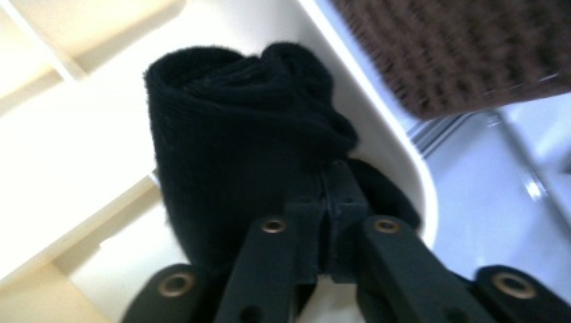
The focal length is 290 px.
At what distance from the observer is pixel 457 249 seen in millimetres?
178

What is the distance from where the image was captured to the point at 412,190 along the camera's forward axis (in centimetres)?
7.4

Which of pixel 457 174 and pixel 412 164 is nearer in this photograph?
pixel 412 164

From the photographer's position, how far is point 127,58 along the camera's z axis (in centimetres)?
13.0

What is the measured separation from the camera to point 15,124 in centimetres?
11.6

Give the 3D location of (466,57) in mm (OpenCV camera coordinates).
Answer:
(75, -44, 121)

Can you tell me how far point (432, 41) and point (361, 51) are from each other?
44mm

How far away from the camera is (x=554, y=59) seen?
9.7 cm

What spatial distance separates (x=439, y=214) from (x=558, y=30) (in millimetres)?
111

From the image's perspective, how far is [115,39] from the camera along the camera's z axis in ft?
0.421

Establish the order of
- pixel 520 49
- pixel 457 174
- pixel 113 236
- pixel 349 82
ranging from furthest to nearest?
pixel 457 174
pixel 113 236
pixel 520 49
pixel 349 82

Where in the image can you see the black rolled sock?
(229, 141)

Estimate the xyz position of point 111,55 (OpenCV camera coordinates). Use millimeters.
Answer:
(-77, -47, 128)

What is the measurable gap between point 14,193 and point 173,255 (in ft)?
0.217

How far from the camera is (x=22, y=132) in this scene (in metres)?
0.117

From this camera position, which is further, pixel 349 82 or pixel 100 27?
pixel 100 27

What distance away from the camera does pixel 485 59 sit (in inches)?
4.57
